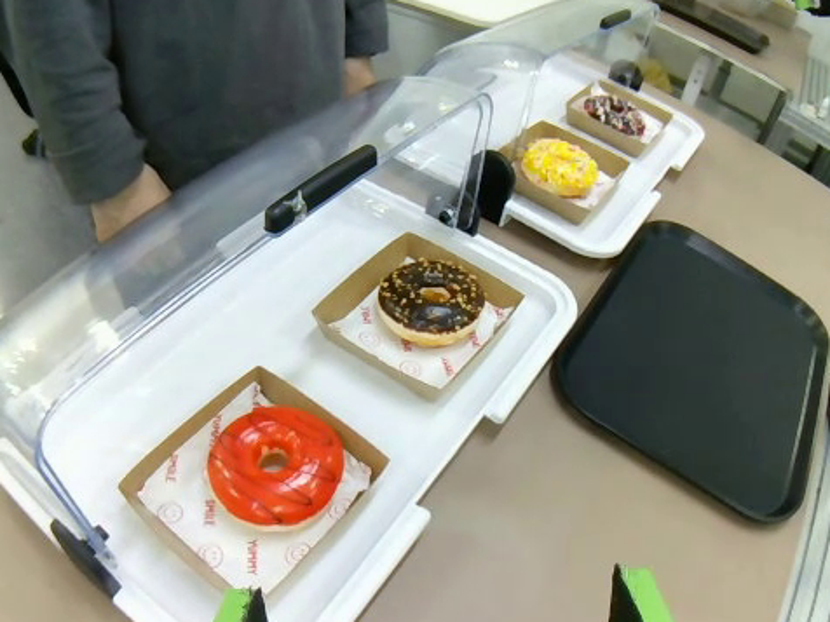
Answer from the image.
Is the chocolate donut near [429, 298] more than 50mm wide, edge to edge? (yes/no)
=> yes
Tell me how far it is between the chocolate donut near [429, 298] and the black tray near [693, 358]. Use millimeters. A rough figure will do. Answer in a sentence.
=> distance from the chocolate donut near [429, 298] to the black tray near [693, 358] is roughly 275mm
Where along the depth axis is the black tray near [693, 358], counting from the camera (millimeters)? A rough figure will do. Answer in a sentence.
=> The black tray near [693, 358] has a depth from the camera of 590mm.
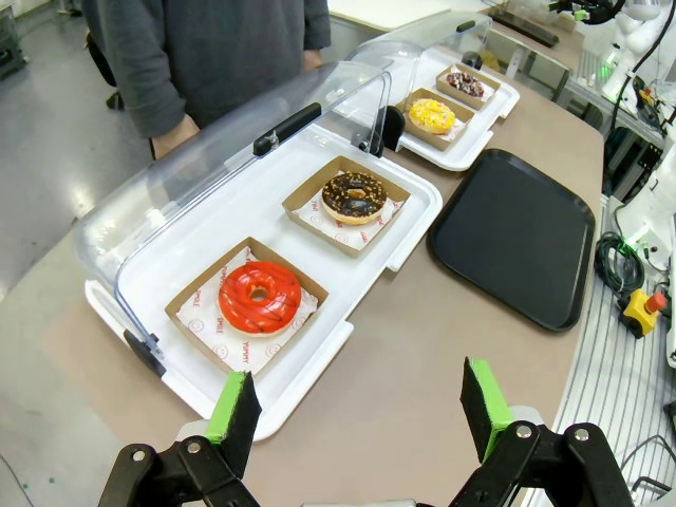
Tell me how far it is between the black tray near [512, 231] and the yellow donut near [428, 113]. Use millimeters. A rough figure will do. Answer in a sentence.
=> distance from the black tray near [512, 231] to the yellow donut near [428, 113] is roughly 279mm
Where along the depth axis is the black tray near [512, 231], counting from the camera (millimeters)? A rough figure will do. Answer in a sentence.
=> The black tray near [512, 231] has a depth from the camera of 590mm.
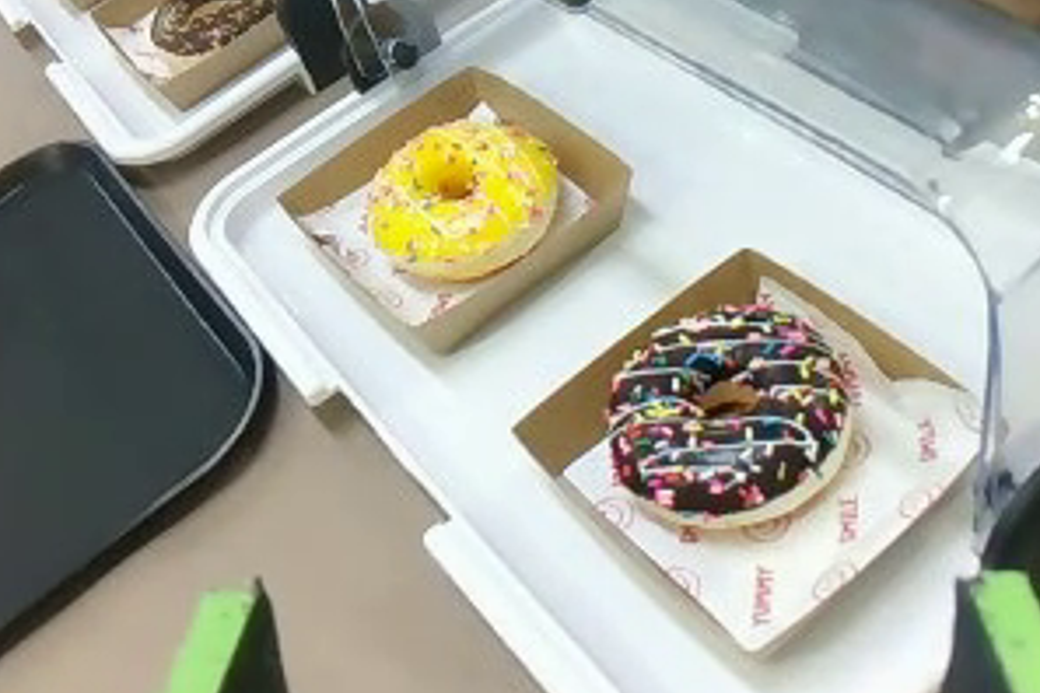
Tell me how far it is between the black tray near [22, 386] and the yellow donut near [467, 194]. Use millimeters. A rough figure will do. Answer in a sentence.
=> distance from the black tray near [22, 386] to the yellow donut near [467, 194] is roughly 268mm
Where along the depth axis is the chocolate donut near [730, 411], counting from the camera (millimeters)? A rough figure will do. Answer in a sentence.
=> The chocolate donut near [730, 411] has a depth from the camera of 456mm.
